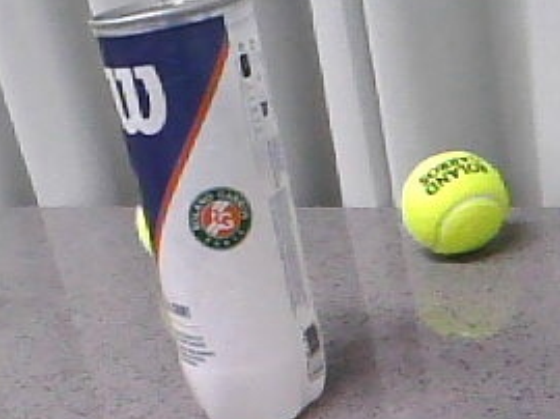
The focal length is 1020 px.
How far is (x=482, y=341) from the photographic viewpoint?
21.43 inches

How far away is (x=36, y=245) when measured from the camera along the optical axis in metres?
0.867

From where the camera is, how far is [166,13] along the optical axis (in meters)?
0.415

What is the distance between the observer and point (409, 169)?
769 mm

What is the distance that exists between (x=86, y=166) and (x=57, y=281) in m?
0.205

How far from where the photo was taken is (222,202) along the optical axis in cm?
45.0

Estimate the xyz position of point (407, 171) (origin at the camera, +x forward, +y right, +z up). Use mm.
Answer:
(771, 96, 28)

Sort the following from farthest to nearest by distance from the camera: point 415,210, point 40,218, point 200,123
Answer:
1. point 40,218
2. point 415,210
3. point 200,123

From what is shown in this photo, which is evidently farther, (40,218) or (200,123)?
(40,218)

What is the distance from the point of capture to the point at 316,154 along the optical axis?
82.0 centimetres

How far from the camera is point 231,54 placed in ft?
1.409

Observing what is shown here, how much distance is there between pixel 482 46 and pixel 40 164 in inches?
17.73

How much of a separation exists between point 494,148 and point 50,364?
353 millimetres

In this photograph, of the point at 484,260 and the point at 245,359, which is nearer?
the point at 245,359

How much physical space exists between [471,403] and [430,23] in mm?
329

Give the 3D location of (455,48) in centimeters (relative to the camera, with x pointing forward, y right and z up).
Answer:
(73.1, 12.3, 11.2)

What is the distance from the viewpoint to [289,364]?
48.7 cm

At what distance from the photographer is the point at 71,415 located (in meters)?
0.557

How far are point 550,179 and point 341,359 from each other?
257mm

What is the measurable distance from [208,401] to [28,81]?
532 mm

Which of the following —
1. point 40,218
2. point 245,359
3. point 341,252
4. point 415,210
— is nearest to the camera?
point 245,359

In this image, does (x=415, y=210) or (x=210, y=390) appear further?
(x=415, y=210)

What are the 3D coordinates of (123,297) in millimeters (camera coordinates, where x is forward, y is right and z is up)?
(712, -110, -62)
